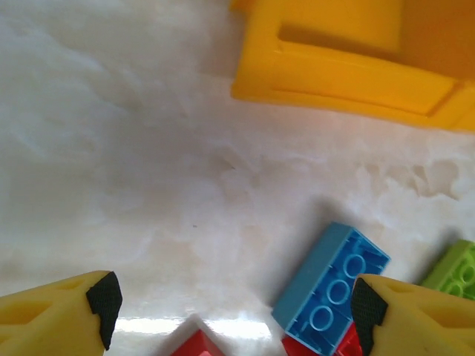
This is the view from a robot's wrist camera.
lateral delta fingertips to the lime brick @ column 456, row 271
right 14.5 centimeters
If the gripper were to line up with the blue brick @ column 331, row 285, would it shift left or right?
right
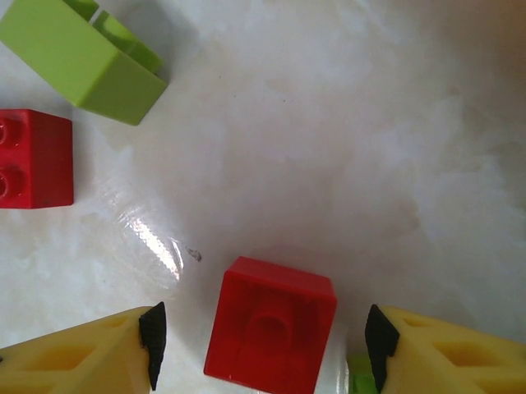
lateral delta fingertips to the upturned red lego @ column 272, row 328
right 0.2 centimeters
